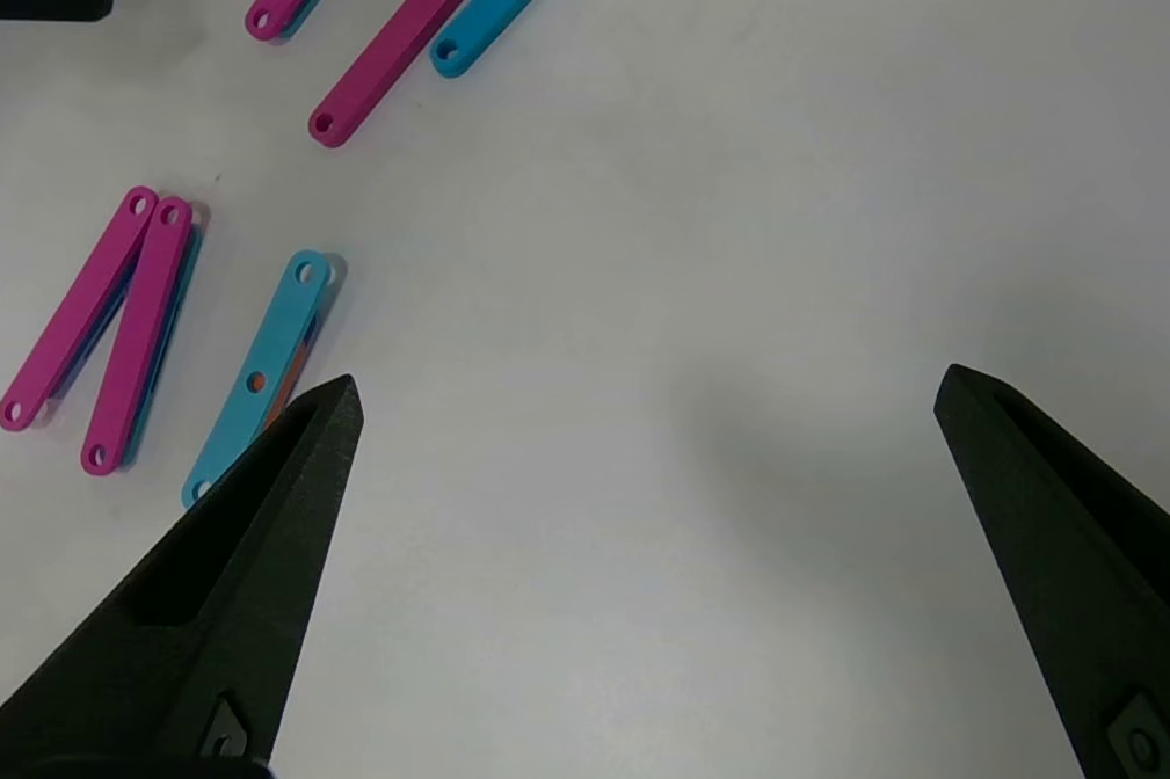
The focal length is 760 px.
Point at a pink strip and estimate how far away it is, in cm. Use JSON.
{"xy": [78, 314], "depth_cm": 34.4}
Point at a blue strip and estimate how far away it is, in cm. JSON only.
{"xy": [449, 48], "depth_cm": 32.3}
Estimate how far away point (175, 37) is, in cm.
37.4
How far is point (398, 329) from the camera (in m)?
0.31
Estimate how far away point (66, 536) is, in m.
0.34
